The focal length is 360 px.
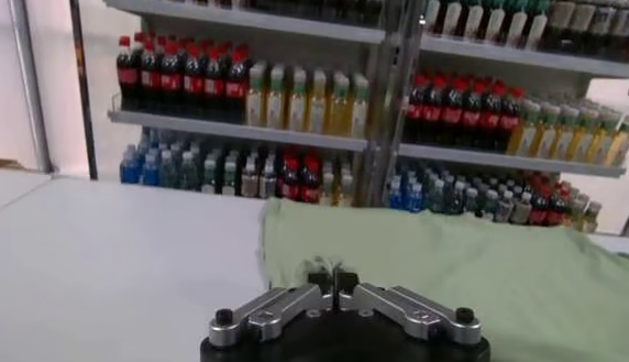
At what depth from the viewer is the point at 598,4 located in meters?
1.196

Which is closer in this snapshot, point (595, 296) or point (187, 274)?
point (187, 274)

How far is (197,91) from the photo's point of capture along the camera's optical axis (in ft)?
3.962

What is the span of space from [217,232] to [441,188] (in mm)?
1046

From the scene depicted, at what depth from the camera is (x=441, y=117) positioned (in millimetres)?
1286

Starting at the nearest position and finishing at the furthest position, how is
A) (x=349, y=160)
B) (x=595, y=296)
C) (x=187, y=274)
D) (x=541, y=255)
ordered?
(x=187, y=274), (x=595, y=296), (x=541, y=255), (x=349, y=160)

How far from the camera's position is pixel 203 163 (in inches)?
52.88

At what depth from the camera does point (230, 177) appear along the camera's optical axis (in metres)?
1.308

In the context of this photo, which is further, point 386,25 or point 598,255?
point 386,25

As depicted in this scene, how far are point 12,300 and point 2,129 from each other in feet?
6.643

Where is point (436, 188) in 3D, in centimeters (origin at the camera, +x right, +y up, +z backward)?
(44.7, -2.9, -134.2)

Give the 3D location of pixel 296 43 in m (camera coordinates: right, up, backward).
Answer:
(-0.073, 0.545, -1.453)

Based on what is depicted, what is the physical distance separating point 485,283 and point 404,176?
3.345 ft

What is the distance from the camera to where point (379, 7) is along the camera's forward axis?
1.174 m

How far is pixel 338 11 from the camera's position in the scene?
1.185 meters

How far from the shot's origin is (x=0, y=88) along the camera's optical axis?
5.740 ft

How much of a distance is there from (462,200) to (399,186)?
251 mm

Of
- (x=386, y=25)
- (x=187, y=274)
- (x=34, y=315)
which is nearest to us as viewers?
(x=34, y=315)

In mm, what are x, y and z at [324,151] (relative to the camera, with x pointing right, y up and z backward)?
(42, 120, -1487)

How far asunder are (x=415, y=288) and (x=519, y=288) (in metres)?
0.142

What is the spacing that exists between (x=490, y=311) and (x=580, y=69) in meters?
1.200

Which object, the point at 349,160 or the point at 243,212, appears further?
the point at 349,160

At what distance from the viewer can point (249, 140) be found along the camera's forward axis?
149.3cm
